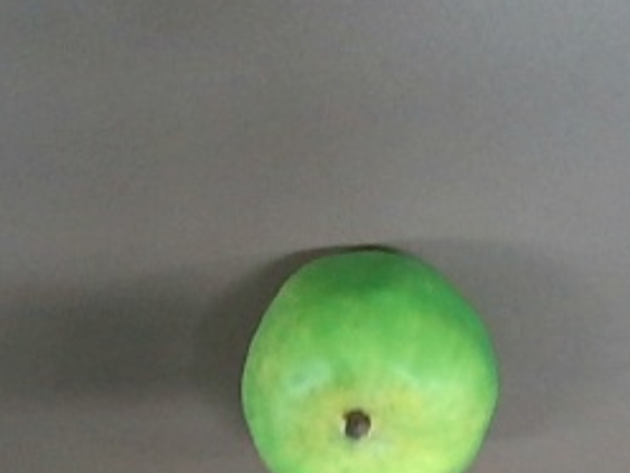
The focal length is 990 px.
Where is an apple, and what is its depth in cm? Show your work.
Pixel: (369, 382)
Opposite edges: (242, 381), (499, 381)
Size in the image = 499 - 242 = 257 px
Actual size: about 7.8 cm
Depth = focal length * actual size / size in the image = 990 * 7.8 / 257 = 30.0 cm
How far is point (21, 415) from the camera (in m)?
0.36
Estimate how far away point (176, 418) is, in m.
0.36
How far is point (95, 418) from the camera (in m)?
0.36
